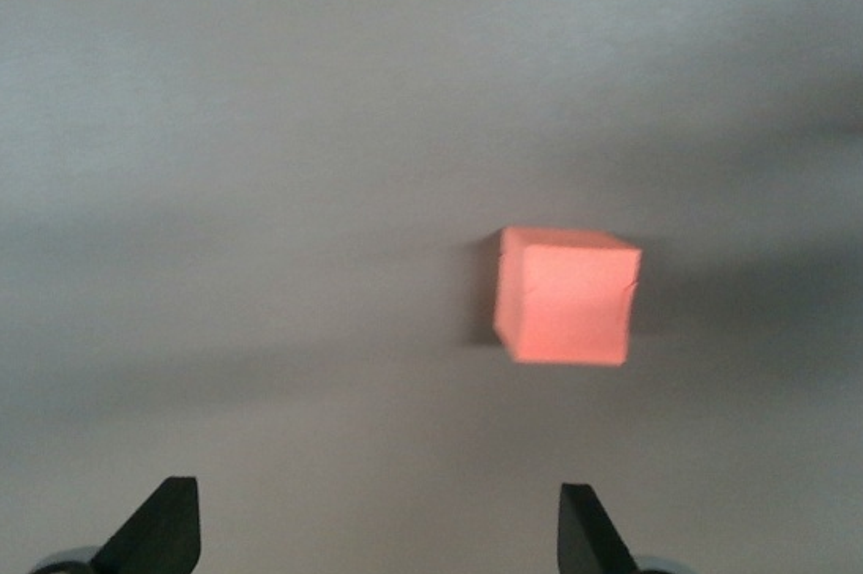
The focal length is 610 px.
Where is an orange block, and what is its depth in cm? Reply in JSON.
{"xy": [565, 279], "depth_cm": 31.0}
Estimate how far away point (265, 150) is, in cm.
34.5
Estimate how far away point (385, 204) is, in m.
0.355
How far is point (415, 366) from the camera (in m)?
0.380
